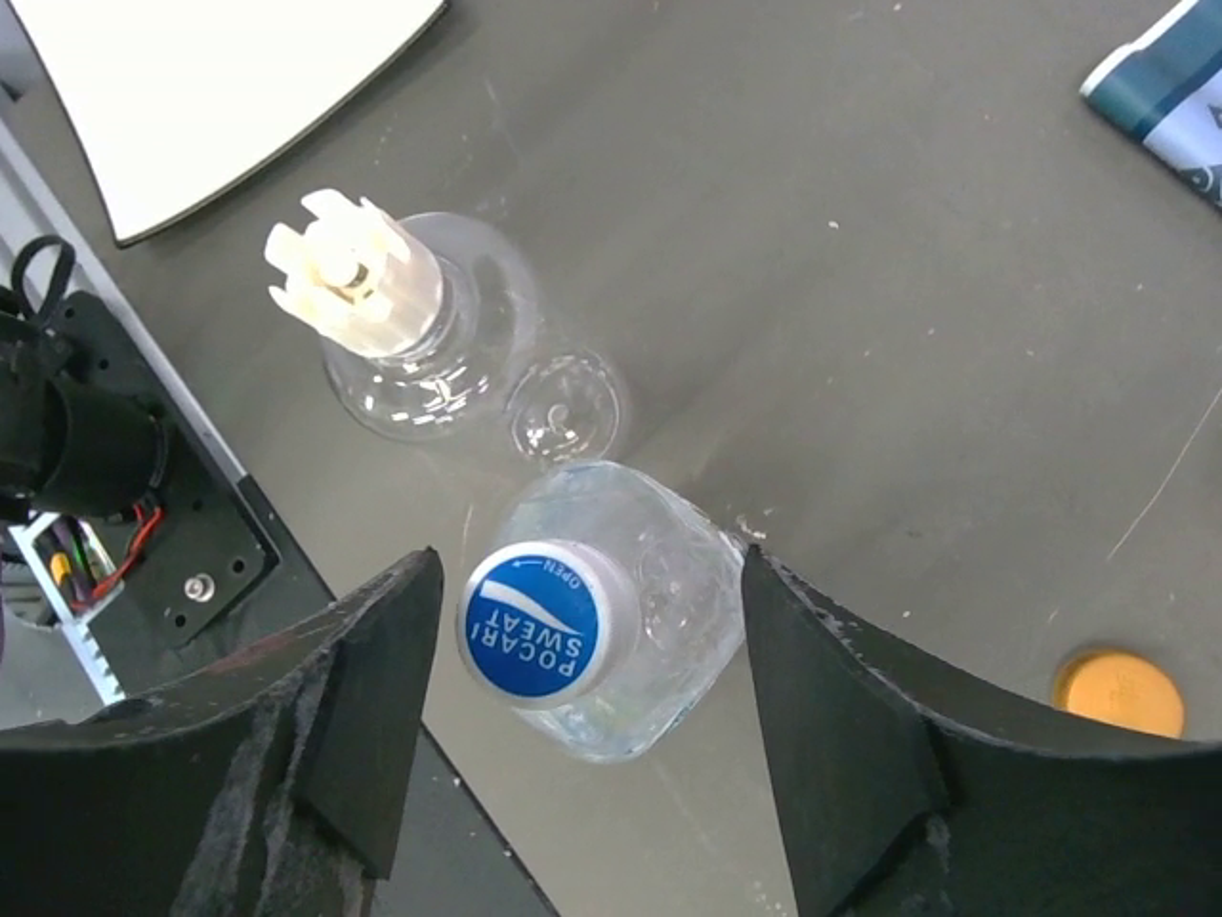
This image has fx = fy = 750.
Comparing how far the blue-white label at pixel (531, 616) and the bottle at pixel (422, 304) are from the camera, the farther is the bottle.
